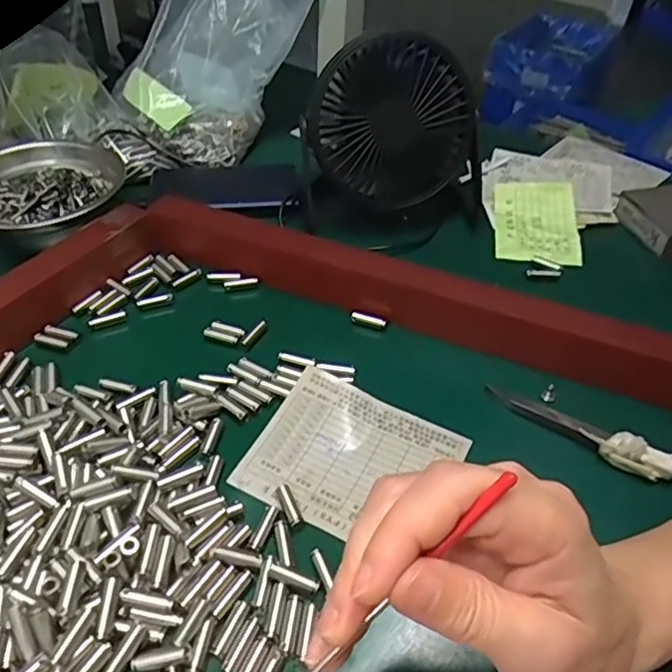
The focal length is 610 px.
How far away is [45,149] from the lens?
48.2 cm

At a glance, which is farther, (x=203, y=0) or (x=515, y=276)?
(x=203, y=0)

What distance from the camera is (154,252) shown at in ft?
1.541

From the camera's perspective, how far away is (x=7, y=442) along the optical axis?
336 millimetres

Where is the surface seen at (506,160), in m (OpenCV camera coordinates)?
(0.161, -0.166, 0.579)

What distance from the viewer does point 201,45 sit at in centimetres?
58.0

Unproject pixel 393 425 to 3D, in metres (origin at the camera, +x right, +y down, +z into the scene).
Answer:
(0.034, 0.052, 0.359)

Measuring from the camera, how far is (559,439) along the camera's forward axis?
1.176 feet

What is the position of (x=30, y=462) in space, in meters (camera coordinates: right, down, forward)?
(-0.162, 0.067, 0.326)

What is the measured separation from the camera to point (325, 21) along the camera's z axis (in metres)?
0.539

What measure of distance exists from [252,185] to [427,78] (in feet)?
0.632

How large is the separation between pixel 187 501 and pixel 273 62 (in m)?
0.409

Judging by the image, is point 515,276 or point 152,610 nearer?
point 152,610

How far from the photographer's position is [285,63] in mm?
581

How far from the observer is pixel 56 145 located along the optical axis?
486 millimetres

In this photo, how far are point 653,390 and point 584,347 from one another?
47 millimetres

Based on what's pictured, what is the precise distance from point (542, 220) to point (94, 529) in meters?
0.408

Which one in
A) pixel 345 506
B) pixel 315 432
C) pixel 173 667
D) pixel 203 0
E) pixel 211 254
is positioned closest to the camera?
pixel 173 667

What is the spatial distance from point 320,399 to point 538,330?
140 mm

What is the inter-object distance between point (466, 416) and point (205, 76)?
409mm

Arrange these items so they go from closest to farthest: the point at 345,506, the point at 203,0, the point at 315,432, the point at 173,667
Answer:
the point at 173,667
the point at 345,506
the point at 315,432
the point at 203,0

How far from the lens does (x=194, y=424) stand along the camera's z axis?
354 millimetres

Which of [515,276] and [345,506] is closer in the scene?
[345,506]
